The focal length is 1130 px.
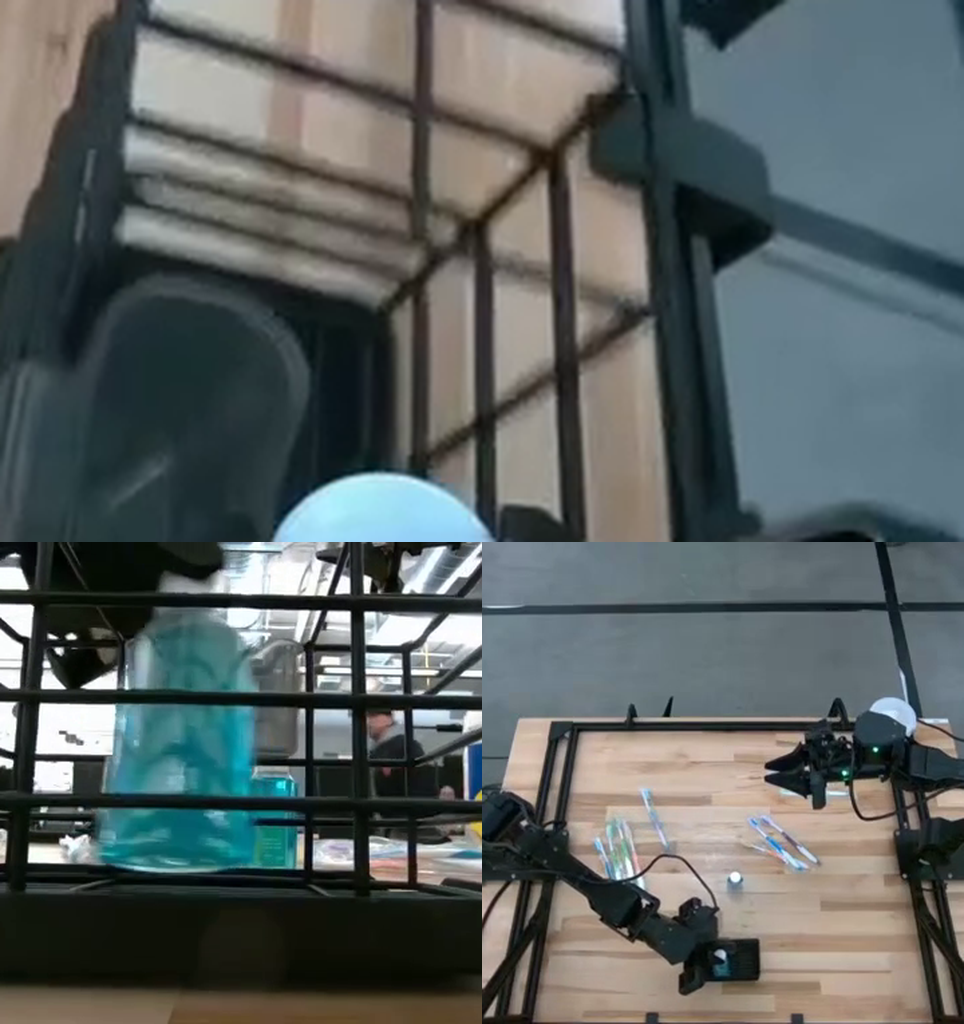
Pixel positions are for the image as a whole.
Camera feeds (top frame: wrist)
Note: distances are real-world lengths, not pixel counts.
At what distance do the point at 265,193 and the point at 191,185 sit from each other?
0.02 metres

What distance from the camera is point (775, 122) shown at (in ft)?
6.04

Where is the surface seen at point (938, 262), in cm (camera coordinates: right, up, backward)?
(69.2, 0.9, -188.9)

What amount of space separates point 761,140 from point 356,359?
1.63 metres

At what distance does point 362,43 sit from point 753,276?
1423mm

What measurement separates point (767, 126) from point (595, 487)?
164.2cm

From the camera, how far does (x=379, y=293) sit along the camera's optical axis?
0.819ft

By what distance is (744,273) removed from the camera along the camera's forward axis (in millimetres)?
1642

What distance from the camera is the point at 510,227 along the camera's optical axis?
281 mm

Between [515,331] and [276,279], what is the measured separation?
2.37 inches

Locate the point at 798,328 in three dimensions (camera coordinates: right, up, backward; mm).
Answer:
(428, -83, -1651)

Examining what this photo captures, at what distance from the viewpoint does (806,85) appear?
1931 millimetres

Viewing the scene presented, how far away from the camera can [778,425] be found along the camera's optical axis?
1.54 m

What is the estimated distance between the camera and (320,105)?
0.27m

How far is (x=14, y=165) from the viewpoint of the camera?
0.22 m

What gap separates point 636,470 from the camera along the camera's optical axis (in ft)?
0.87

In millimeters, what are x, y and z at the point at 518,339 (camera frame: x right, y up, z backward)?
(7, -16, -265)
